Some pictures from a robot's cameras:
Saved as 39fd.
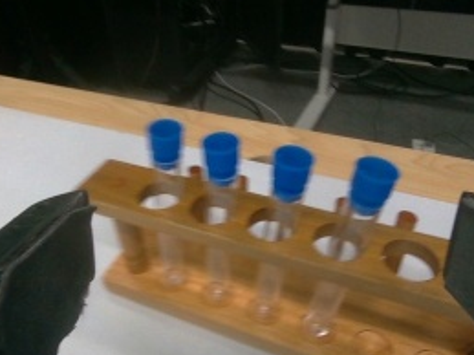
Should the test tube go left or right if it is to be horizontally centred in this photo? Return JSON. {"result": "left"}
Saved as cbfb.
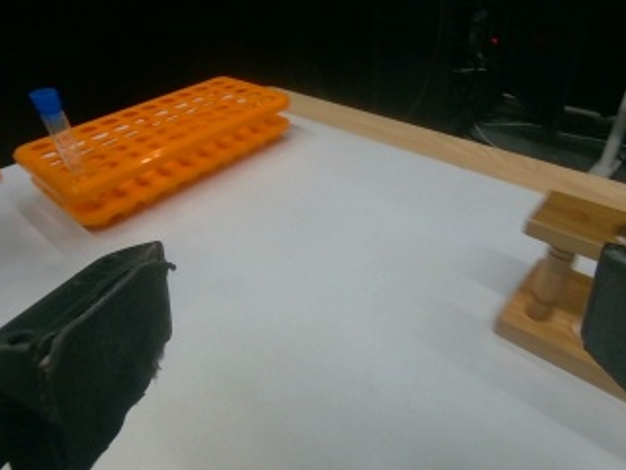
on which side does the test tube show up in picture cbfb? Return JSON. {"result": "left"}
